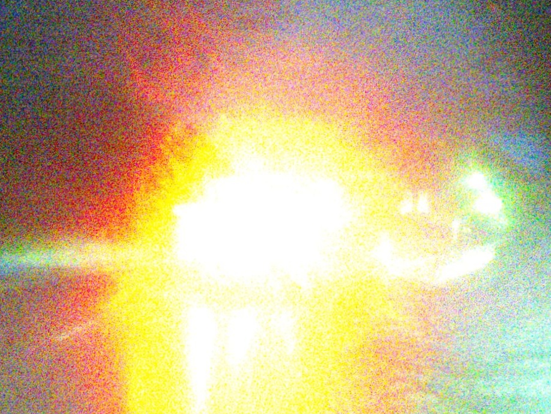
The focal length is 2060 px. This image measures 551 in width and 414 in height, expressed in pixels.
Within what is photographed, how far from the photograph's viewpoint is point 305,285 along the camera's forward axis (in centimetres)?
3365

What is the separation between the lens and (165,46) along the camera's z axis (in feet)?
200

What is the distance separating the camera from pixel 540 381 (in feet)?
57.9

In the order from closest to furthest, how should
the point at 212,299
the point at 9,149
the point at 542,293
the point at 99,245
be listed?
1. the point at 542,293
2. the point at 212,299
3. the point at 9,149
4. the point at 99,245

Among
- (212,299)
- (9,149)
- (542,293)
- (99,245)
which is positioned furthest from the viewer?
(99,245)

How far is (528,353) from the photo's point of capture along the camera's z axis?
21.7 m

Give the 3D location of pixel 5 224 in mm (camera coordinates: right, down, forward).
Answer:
(-6833, 429, 51802)

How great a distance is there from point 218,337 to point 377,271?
2.82m

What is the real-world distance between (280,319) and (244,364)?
0.94 meters

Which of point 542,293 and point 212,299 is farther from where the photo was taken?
point 212,299

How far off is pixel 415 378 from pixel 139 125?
165 ft

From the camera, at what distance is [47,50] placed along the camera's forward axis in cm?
5240

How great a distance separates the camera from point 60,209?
59.4m

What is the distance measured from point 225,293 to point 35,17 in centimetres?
1949

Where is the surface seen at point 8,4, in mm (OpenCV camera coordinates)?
(-6773, -5109, 52132)

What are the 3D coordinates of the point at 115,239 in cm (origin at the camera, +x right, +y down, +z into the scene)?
(-485, 98, 6244)

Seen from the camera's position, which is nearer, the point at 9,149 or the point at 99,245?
the point at 9,149

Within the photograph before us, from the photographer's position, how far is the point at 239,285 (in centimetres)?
3357

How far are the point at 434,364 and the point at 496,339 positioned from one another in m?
4.53

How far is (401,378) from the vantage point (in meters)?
17.5

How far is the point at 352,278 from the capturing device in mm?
33687

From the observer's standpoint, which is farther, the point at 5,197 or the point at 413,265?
the point at 5,197

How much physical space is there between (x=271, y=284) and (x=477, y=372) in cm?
1437
